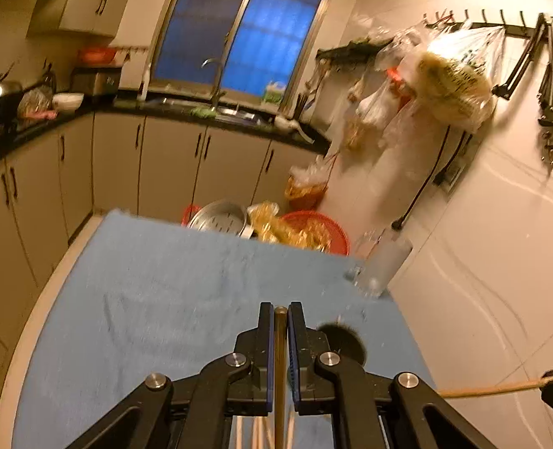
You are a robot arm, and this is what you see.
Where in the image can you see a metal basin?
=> 221,217
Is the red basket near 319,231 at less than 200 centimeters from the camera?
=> Yep.
